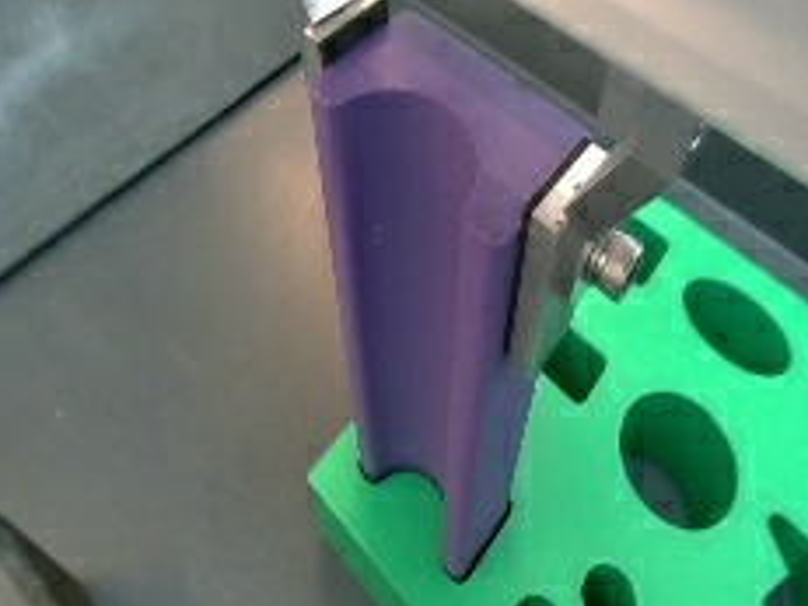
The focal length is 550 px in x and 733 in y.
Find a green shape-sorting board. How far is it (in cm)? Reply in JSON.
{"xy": [669, 604], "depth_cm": 21.8}
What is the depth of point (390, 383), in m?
0.190
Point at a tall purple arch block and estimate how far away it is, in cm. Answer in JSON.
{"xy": [435, 159], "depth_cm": 12.9}
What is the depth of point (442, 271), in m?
0.148
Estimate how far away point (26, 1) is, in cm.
35.2
